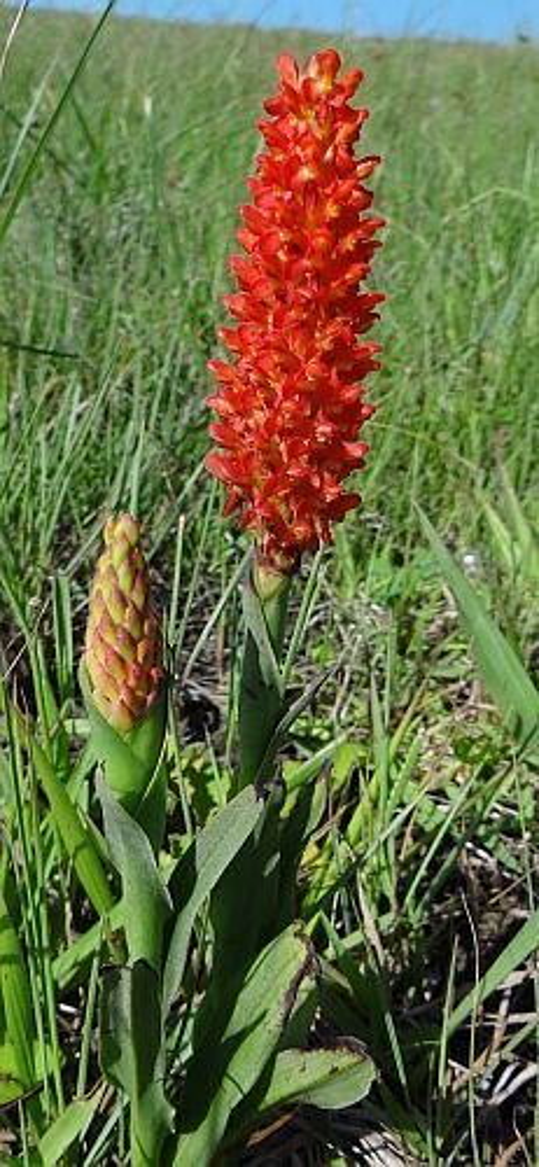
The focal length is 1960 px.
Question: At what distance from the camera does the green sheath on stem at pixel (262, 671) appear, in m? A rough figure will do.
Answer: Roughly 0.50 m.

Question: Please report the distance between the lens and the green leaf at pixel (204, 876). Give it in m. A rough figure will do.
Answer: Roughly 0.49 m.

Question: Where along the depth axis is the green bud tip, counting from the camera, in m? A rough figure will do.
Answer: It's roughly 0.47 m from the lens.

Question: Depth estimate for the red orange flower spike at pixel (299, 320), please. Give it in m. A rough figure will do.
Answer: Somewhere near 0.48 m.

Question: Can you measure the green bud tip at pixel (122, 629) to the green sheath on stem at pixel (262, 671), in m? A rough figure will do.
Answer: roughly 0.05 m

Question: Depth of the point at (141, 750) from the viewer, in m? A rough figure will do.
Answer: About 0.48 m.

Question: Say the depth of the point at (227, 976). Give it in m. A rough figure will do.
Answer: Its depth is about 0.53 m.

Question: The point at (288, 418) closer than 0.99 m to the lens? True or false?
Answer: True.

